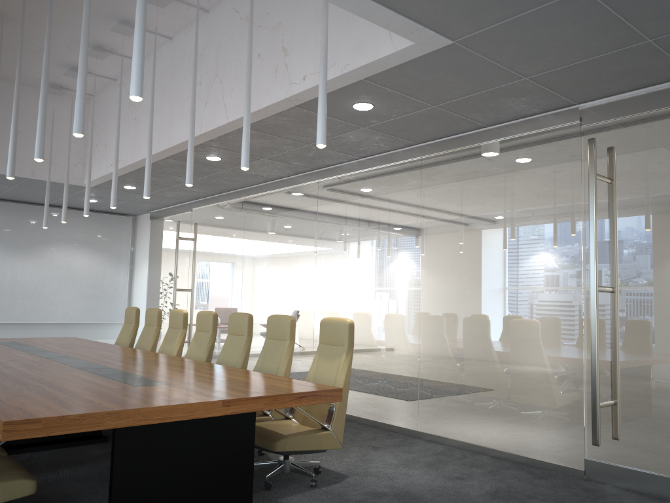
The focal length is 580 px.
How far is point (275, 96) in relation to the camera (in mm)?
5720

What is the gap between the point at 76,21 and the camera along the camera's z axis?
7309 millimetres

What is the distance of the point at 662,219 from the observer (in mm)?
4998

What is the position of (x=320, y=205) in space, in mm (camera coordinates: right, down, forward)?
(-216, -678, 8525)

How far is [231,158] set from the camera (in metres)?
8.03

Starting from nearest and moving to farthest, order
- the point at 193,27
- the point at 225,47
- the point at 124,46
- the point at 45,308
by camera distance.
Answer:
1. the point at 225,47
2. the point at 193,27
3. the point at 124,46
4. the point at 45,308

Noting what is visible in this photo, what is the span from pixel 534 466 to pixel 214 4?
613 centimetres

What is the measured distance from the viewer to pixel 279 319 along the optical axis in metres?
6.04

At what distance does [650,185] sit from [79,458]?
229 inches

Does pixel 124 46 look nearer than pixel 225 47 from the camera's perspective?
No

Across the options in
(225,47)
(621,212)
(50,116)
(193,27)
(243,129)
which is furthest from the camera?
(50,116)

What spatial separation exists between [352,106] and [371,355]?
3.27 m

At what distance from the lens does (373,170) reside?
7.72 m

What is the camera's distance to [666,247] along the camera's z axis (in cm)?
496

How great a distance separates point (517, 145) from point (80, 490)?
17.0ft

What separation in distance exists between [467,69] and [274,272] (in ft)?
17.2

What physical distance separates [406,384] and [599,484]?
2.42 m

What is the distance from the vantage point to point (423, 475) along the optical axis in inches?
208

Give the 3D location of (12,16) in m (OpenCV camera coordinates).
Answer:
(-4.02, -2.93, 7.22)

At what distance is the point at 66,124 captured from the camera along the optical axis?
994 cm

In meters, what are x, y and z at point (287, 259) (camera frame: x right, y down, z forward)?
(-0.74, 0.12, 9.04)

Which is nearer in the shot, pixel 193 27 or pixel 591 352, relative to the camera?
pixel 591 352

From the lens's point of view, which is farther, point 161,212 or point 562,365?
point 161,212
